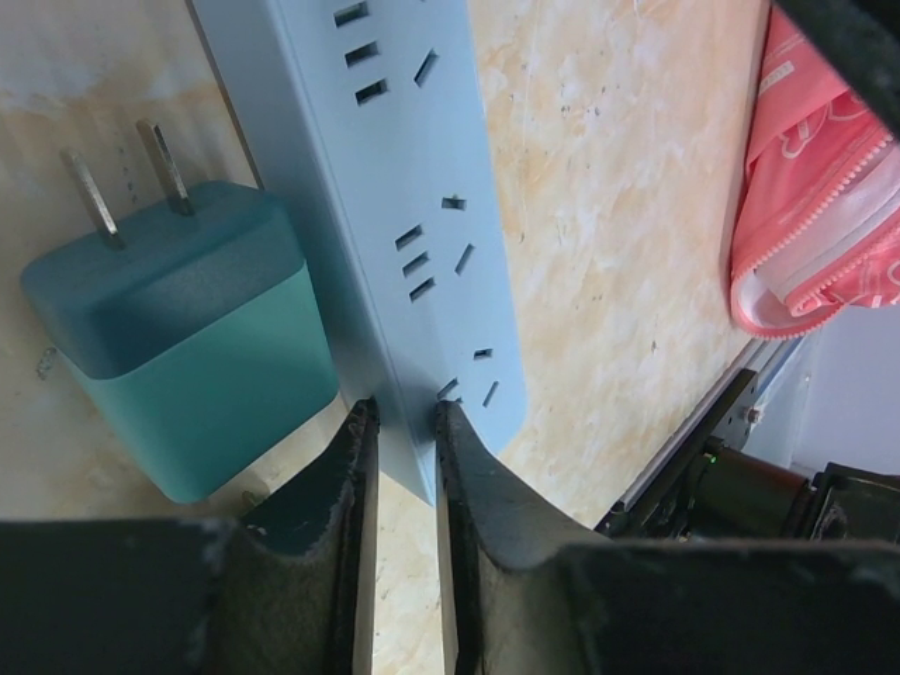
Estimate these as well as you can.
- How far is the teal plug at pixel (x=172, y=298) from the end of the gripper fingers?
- 71 millimeters
